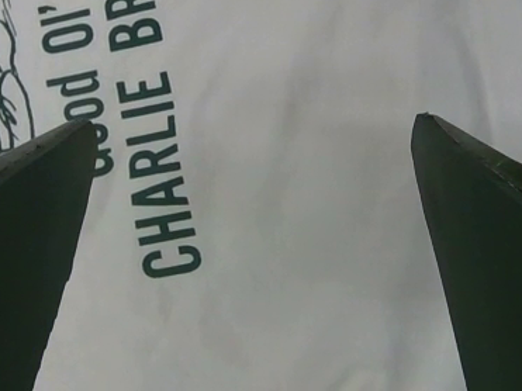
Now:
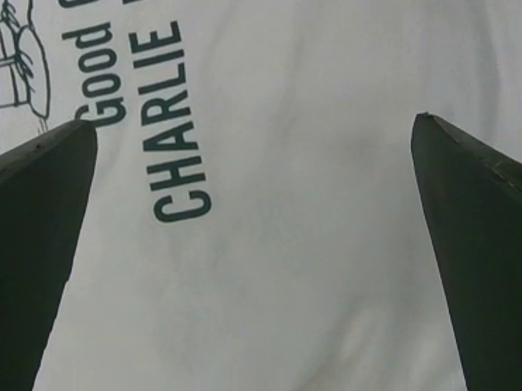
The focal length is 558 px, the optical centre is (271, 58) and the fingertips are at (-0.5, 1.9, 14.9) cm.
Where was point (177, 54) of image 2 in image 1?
[167, 105]
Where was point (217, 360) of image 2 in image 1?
out of view
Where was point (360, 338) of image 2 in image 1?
out of view
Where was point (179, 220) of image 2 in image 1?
[168, 275]
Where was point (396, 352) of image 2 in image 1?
out of view
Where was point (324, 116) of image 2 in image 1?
[317, 172]
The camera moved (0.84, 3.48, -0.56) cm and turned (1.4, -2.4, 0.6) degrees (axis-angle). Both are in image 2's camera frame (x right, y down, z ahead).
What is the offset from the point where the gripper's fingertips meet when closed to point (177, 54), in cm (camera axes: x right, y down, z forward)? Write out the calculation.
Same point in image 1: (167, 105)
Lens distortion: small
Without the rotation = (167, 105) rotated by (-1.4, 2.4, -0.6) degrees = (191, 119)
Disparity in y = 119 − 54 = 65 px
Pixels from centre = 119 − 58 = 61 px
Depth = (focal length × move down − pixels from centre × move ahead) / disparity = (558 × 3.48 − 61 × (-0.56)) / 65 = (1941.84 − (-34.16)) / 65 = 1976 / 65 = 30.4 cm
Right of the camera = (x − centre x) × depth / focal length = (177 − 271) × 30.4 / 558 = -5.1 cm
Down from the camera = (y − centre y) × depth / focal length = (54 − 58) × 30.4 / 558 = -0.2 cm
From the fingertips = (right, down, depth) − fingertips = (-5.1, -0.2, 30.4) − (-0.5, 1.9, 14.9) = (-4.6, -2.1, 15.5) cm
Between the fingers? no
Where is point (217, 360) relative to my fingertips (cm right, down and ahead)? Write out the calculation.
Same point in image 1: out of view, so can't triangulate
Depth ≈ 27.4 cm
Right of the camera ≈ -2.7 cm
Down from the camera ≈ 15.0 cm
From the fingertips = (right, down, depth) − fingertips = (-2.7, 15.0, 27.4) − (-0.5, 1.9, 14.9) = (-2.2, 13.1, 12.5) cm
Between the fingers? no
